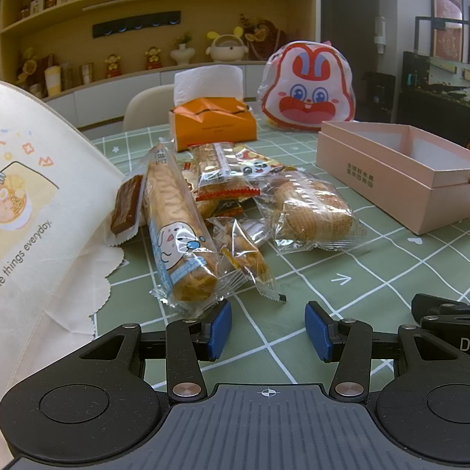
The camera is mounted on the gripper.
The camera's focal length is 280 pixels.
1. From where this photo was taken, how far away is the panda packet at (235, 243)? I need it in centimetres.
about 17.8 centimetres
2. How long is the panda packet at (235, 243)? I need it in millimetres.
about 75 millimetres
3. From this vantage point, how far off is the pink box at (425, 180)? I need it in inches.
about 8.8 inches
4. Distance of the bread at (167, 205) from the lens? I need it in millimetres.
about 185 millimetres
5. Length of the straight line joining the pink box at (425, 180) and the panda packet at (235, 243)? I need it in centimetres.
about 18.4 centimetres
